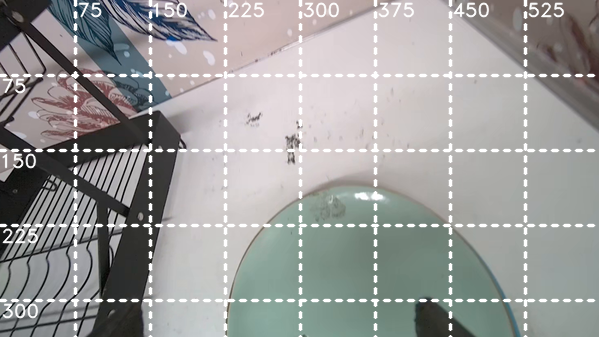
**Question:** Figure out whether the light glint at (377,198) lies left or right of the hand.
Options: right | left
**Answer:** right

